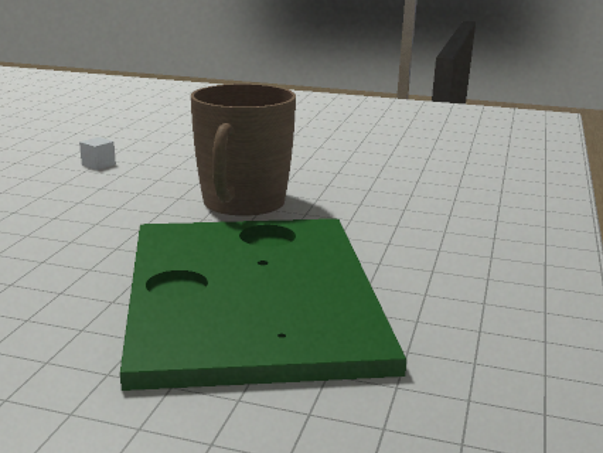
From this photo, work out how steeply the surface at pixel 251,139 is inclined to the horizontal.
87 deg
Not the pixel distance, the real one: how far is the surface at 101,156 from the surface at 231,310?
0.342 m
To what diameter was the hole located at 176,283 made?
0.041 m
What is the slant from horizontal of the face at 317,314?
0 deg
